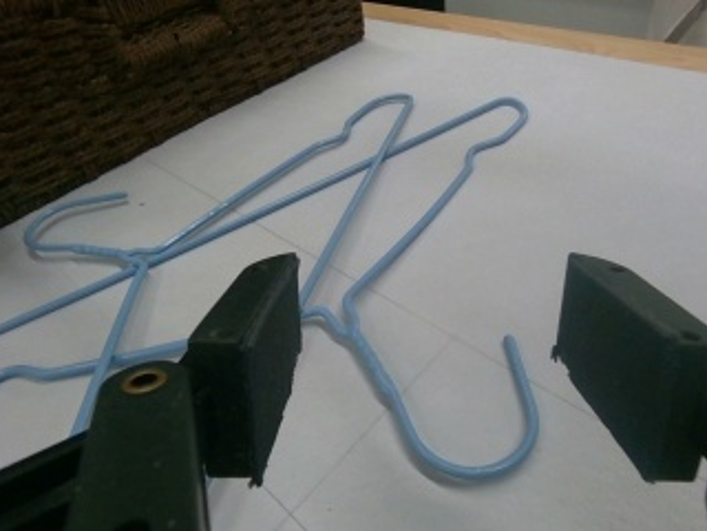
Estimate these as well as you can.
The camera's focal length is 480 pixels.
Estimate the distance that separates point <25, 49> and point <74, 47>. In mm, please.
26 mm
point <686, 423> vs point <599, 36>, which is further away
point <599, 36>
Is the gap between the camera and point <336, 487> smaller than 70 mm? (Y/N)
N
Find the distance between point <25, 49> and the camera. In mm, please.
294 mm
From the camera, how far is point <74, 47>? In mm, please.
309 mm
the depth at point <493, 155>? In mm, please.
295 mm
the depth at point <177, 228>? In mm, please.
293 mm
